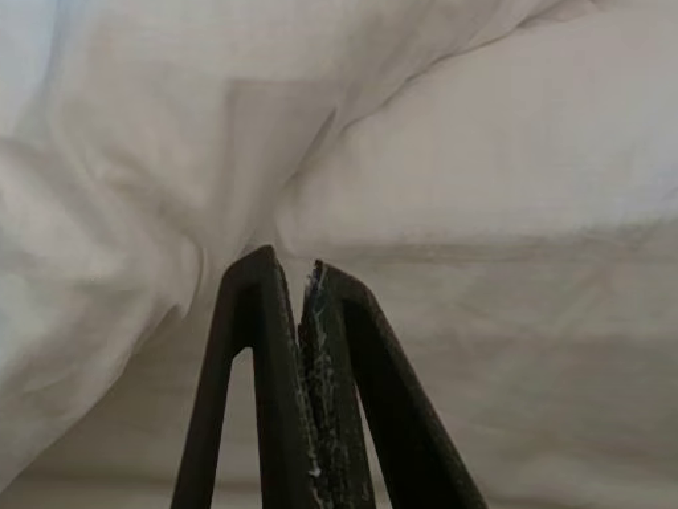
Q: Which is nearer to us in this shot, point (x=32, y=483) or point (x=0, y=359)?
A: Point (x=0, y=359) sits closer.
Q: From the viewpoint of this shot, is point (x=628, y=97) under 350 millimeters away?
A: No.
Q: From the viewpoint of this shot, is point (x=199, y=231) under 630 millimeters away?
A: Yes.
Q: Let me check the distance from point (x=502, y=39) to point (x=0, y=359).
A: Looks like 312 millimeters.
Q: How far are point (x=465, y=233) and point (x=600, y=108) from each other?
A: It comes to 101 millimeters.
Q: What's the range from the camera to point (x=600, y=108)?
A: It's 453 millimeters away.
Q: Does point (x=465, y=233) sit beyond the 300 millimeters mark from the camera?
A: Yes.
